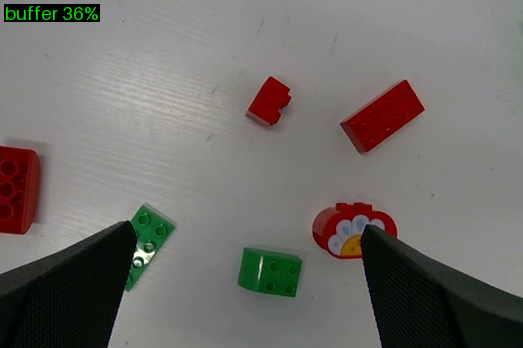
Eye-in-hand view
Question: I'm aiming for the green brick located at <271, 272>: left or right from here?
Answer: Right

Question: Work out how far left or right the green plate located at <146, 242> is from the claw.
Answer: Left by 88mm

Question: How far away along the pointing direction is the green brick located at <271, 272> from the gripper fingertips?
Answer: About 68mm

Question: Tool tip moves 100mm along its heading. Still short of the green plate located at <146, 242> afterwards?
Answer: Nope

